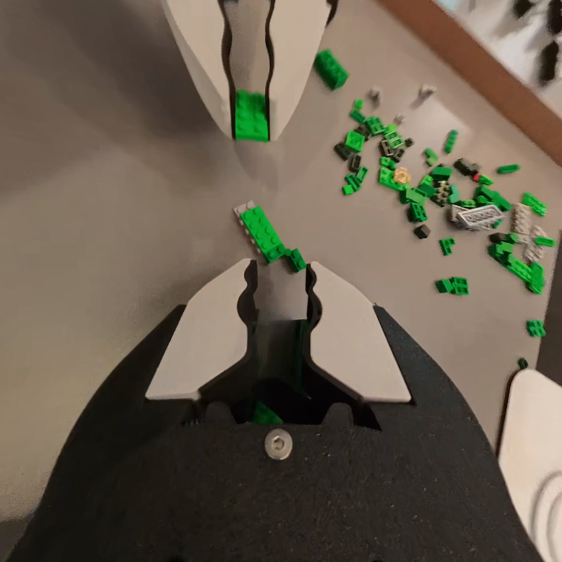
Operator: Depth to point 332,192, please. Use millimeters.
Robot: about 205mm
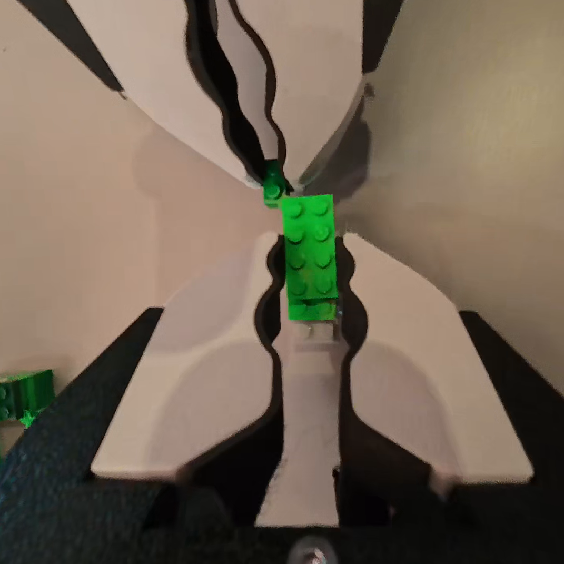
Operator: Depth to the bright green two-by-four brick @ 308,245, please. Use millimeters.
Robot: about 130mm
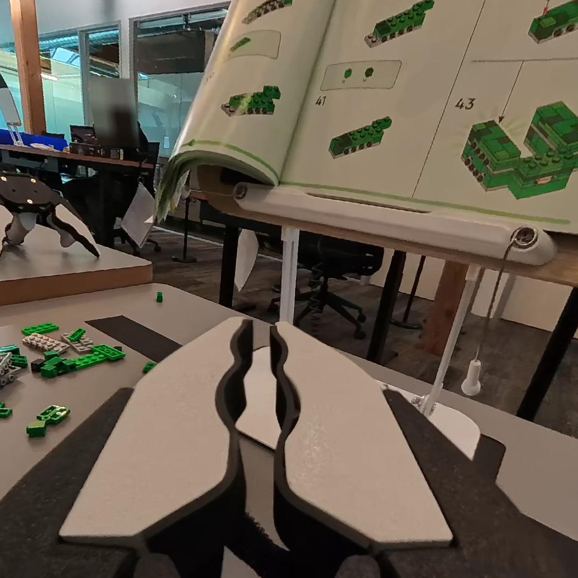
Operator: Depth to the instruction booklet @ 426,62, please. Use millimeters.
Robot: about 272mm
